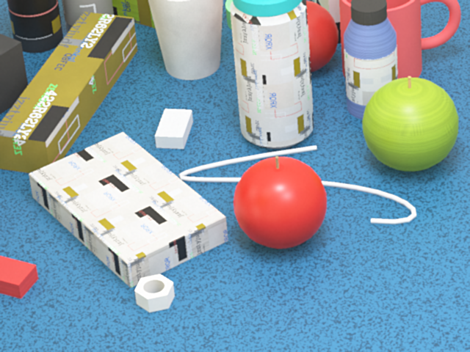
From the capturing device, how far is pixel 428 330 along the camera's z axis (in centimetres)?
140.5

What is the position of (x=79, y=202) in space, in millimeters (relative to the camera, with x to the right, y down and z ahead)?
(-123, 21, 1522)

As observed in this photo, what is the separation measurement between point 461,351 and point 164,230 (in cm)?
25.4

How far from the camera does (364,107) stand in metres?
1.622

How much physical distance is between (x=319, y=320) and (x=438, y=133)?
0.654ft

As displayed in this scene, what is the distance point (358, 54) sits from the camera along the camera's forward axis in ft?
5.225

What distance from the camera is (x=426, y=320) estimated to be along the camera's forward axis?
4.639ft

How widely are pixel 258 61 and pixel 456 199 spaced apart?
19.4 cm

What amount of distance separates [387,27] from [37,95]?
302 mm

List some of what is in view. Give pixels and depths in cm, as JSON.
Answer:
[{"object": "box", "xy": [128, 208], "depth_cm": 151.0}]

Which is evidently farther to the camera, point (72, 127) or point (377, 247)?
point (72, 127)

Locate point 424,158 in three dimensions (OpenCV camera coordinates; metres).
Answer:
(0.152, -0.014, 1.531)

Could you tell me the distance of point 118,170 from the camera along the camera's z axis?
1553 mm

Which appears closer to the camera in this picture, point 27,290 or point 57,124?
point 27,290

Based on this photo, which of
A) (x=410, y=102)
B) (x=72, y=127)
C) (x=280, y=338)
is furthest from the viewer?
(x=72, y=127)

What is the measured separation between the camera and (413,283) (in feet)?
4.757

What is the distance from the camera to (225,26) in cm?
176.9

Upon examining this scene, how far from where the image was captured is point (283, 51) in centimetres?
154.3
